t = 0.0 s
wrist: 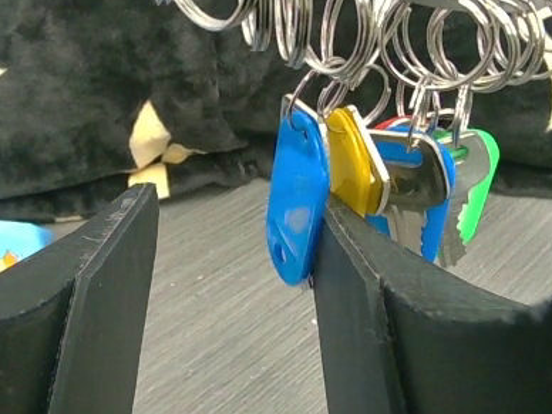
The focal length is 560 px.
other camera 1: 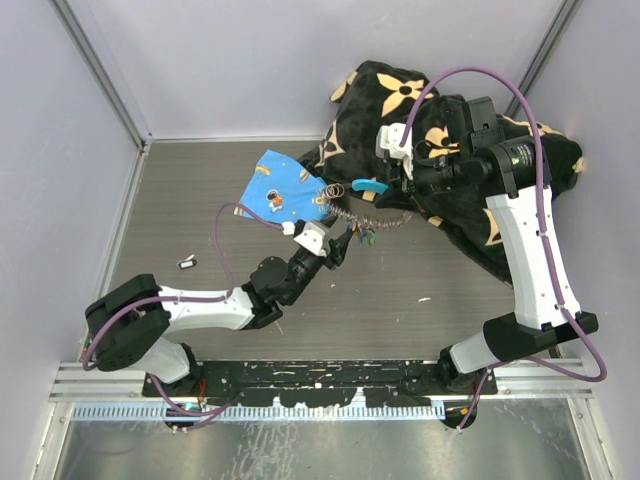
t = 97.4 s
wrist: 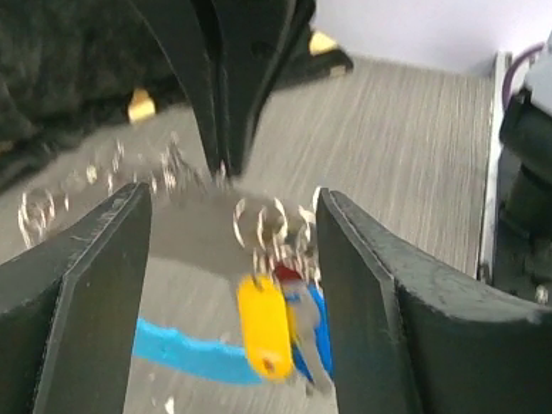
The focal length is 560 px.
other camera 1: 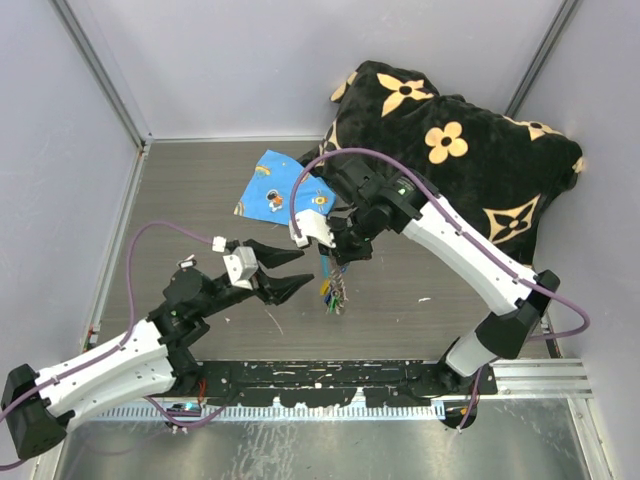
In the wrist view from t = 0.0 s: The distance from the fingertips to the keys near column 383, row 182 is 0.04 m.
